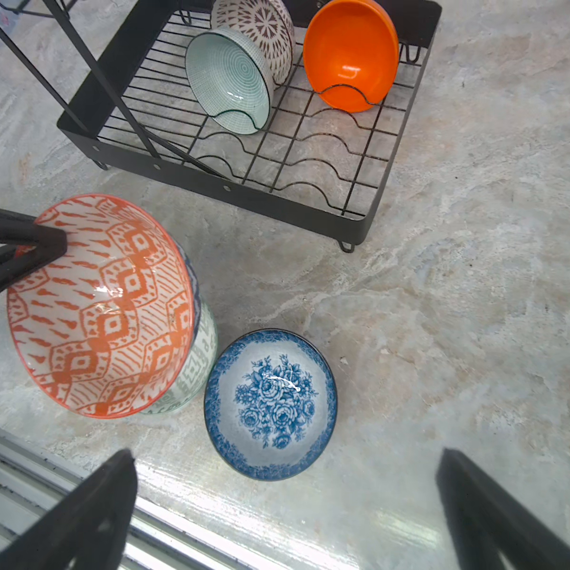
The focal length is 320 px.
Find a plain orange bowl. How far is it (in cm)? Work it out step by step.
Position in the image: (351, 34)
Endpoints: (303, 56), (398, 56)
Size in the image = 398 − 303 = 95 px
True size ≈ 11.0 cm
Distance = focal length × true size ÷ size in the image = 320 × 11.0 ÷ 95 = 37.1 cm
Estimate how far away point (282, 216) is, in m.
0.35
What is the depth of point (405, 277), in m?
0.35
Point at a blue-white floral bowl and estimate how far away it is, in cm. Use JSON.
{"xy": [269, 393], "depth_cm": 32.3}
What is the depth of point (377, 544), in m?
0.28
